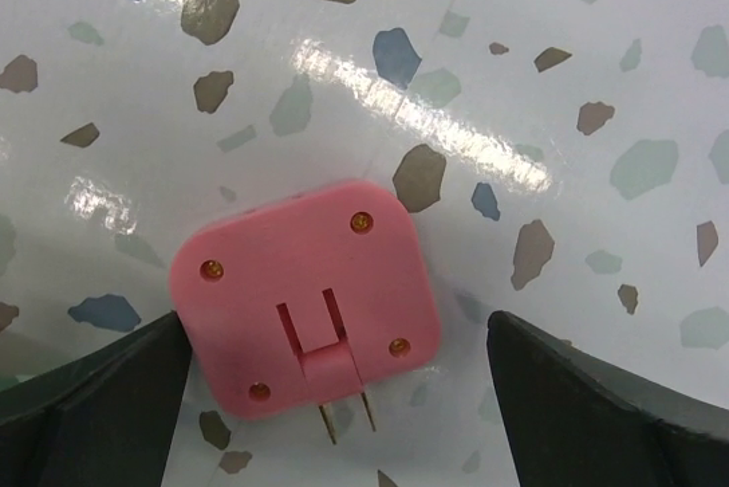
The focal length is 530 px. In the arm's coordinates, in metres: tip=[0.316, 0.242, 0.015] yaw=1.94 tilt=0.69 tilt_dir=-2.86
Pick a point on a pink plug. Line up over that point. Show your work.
Pink plug: at (300, 294)
Going straight down, the gripper lands at: (337, 325)
Gap right in the image ≈ -0.010 m
Gap up in the image ≈ 0.011 m
Image right, in the arm's axes = (cos(yaw), sin(yaw)) = (cos(1.94), sin(1.94)) = (-0.361, 0.933)
Image up, in the arm's axes = (-sin(yaw), cos(yaw)) = (-0.933, -0.361)
Move = gap right × image right + gap up × image up = -0.010 × (-0.361, 0.933) + 0.011 × (-0.933, -0.361) = (-0.007, -0.013) m
Goal = tip + move = (0.316, 0.242) + (-0.007, -0.013) = (0.309, 0.229) m
Length of the move = √((-0.007)² + (-0.013)²) = 0.015 m
Lined up already (within 0.02 m)? 0.015 < 0.02, so yes
